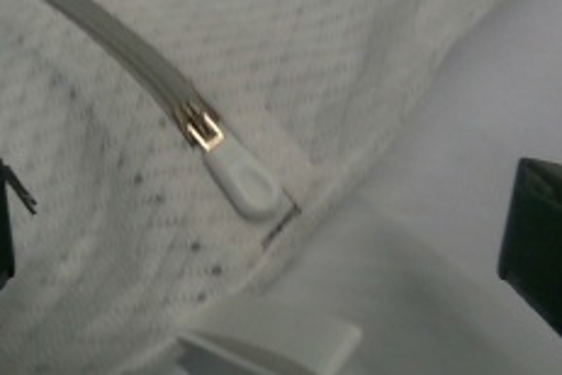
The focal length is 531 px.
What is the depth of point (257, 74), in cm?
14.0
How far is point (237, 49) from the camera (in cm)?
14.3
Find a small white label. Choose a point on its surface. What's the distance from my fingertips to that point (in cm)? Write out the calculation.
Where the fingertips would meet: at (250, 179), depth ≈ 11.2 cm
Small white label: at (276, 351), depth ≈ 10.0 cm
Ahead = object depth - fingertip depth = 10.0 - 11.2 = -1.2 cm
Right of the fingertips ≈ 0.4 cm
Down from the fingertips ≈ 3.2 cm
Distance = √(ahead² + right² + down²) = √((-1.2)² + 0.4² + 3.2²) = 3.4 cm
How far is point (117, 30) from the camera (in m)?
0.145
